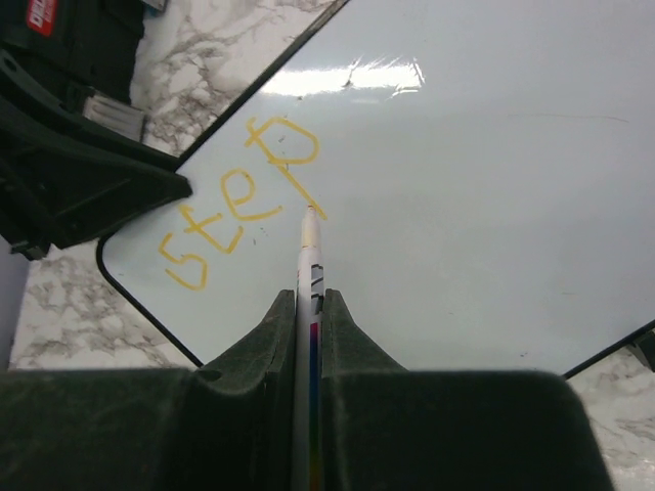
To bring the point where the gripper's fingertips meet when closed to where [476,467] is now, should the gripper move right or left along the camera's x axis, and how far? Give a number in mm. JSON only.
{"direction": "right", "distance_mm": 17}

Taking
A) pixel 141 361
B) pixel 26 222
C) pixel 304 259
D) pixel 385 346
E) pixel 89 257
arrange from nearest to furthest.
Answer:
pixel 304 259 < pixel 26 222 < pixel 385 346 < pixel 141 361 < pixel 89 257

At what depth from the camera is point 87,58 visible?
501mm

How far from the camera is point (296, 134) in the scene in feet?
0.838

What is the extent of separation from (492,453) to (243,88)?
0.532 m

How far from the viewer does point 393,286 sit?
27.3 centimetres

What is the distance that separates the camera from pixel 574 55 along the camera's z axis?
9.00 inches

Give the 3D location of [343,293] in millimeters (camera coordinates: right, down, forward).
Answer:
(9, 31, 277)

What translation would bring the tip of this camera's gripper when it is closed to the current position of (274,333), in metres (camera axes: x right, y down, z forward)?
(-0.008, 0.002, -0.046)

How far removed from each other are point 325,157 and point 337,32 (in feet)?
0.239

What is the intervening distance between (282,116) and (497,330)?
20.6 centimetres

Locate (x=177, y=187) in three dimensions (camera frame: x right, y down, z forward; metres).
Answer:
(-0.100, -0.039, 0.262)

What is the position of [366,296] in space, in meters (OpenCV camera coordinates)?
(0.025, 0.033, 0.276)

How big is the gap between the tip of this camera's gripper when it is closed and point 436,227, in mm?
139

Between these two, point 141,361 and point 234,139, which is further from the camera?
point 141,361

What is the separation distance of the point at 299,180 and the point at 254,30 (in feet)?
1.150

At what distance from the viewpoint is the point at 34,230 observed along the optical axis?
0.234 meters

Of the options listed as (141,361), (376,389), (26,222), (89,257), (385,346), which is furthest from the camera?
(89,257)

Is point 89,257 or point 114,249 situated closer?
point 114,249

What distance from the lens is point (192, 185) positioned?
0.889 feet

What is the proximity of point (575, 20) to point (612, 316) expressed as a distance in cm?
19.3

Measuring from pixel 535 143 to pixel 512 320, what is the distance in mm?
119

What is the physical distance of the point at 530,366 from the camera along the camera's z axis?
290 millimetres

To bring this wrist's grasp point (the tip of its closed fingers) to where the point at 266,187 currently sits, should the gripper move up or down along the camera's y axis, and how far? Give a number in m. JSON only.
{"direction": "up", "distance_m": 0.059}

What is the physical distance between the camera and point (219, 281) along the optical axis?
0.961 feet

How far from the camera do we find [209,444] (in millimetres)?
51

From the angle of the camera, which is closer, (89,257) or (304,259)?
(304,259)
